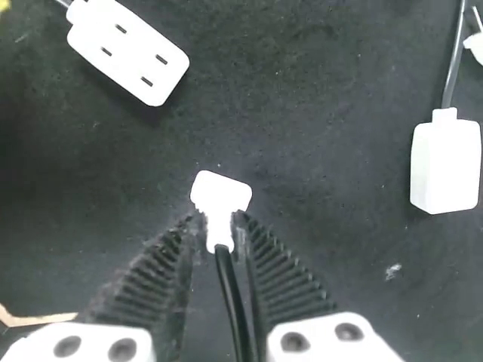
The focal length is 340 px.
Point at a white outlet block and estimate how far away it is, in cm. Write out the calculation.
Position in the image: (127, 51)
Edges: (102, 73), (142, 20)
Size in the image = √((142 - 102)² + (73 - 20)²) = 66 px
Real size ≈ 3.1 cm
Distance = focal length × real size / size in the image = 340 × 3.1 / 66 = 16.0 cm
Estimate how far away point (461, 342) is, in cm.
24.0
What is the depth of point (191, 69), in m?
0.175
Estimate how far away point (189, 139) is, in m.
0.185
